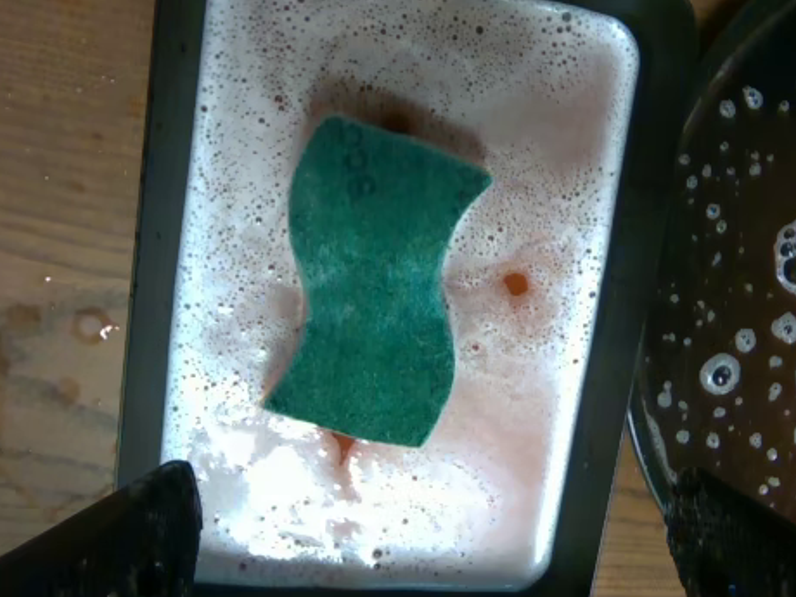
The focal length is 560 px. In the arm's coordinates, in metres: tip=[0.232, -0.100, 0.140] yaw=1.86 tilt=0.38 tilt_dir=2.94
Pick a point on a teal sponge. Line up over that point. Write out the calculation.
Teal sponge: pixel (379, 279)
Going straight down, the gripper lands at: (370, 344)
Gap right in the image ~ 0.002 m
Gap up in the image ~ 0.025 m
Image right, in the arm's axes = (cos(yaw), sin(yaw)) = (cos(1.86), sin(1.86)) = (-0.285, 0.958)
Image up, in the arm's axes = (-sin(yaw), cos(yaw)) = (-0.958, -0.285)
Move = gap right * image right + gap up * image up = 0.002 * (-0.285, 0.958) + 0.025 * (-0.958, -0.285) = (-0.025, -0.005) m
New position = tip + move = (0.232, -0.100) + (-0.025, -0.005) = (0.207, -0.105) m
Length of the move = sqrt((-0.025)**2 + (-0.005)**2) = 0.025 m
Lined up to begin with (within 0.02 m)? 0.025 >= 0.02, so no
